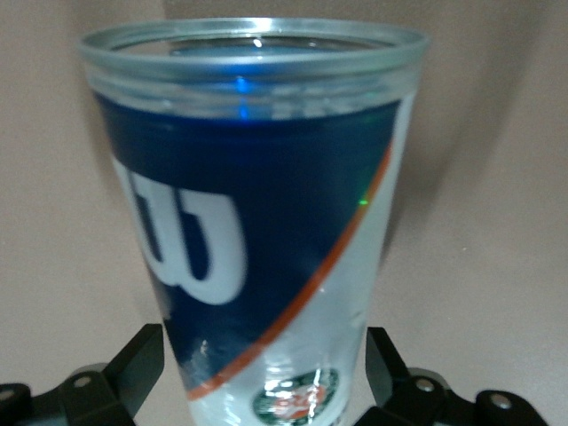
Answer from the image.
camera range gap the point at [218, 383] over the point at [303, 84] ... 2.5 centimetres
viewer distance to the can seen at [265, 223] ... 10.1 centimetres
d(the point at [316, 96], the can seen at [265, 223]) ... 3.9 centimetres
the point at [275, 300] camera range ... 11.2 centimetres
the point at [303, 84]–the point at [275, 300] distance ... 6.7 centimetres
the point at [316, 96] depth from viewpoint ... 9.9 centimetres
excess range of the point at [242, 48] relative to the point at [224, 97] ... 2.3 centimetres
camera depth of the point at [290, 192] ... 10.1 centimetres
